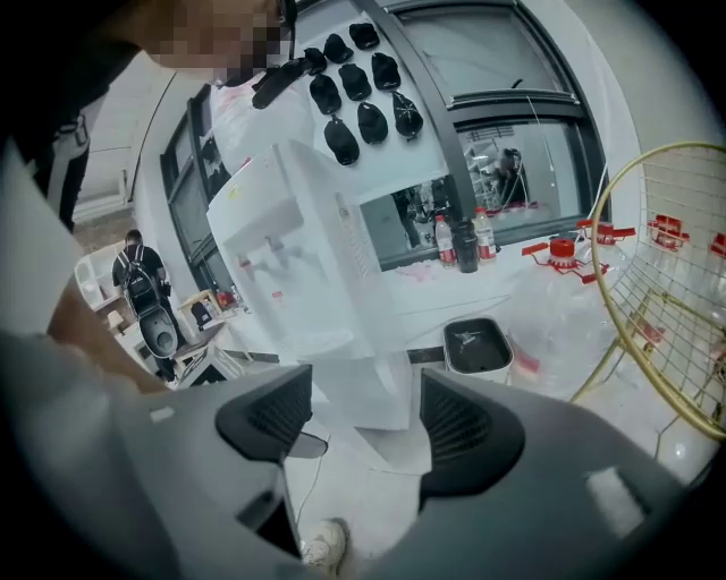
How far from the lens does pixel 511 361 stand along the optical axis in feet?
1.18

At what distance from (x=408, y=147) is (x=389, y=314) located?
80.3cm

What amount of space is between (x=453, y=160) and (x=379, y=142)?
371mm

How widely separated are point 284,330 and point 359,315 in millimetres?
242

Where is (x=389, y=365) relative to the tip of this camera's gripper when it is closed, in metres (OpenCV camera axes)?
(0.066, 0.164, 0.323)

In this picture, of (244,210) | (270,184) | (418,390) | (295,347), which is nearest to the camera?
(270,184)

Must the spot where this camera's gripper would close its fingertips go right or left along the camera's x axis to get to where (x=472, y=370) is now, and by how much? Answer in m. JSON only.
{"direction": "right", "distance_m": 0.336}

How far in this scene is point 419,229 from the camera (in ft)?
3.07

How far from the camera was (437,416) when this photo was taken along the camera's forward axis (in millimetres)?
70

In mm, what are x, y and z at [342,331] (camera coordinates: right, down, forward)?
(-56, 103, 365)

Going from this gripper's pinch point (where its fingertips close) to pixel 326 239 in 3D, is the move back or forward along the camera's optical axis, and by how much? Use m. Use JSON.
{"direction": "forward", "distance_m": 0.163}

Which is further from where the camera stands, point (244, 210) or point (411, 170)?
point (411, 170)

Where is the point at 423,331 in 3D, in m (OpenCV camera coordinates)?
(0.231, 0.193, 0.669)

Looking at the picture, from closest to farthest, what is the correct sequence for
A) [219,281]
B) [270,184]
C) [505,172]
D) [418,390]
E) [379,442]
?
1. [270,184]
2. [379,442]
3. [418,390]
4. [505,172]
5. [219,281]

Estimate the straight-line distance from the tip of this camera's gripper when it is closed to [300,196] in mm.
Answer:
262

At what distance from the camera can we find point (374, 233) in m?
1.06

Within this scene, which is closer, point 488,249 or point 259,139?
point 259,139

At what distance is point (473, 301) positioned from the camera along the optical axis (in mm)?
575

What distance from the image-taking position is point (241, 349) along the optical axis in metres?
1.21

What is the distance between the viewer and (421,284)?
2.114ft

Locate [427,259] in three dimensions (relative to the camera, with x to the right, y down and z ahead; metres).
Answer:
(0.306, -0.126, 0.843)

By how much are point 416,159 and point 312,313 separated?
852mm

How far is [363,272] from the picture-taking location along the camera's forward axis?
401mm

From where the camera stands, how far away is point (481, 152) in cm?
65.6

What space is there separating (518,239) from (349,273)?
34.80 inches

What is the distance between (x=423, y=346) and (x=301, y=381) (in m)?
0.71

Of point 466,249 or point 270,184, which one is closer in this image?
point 270,184
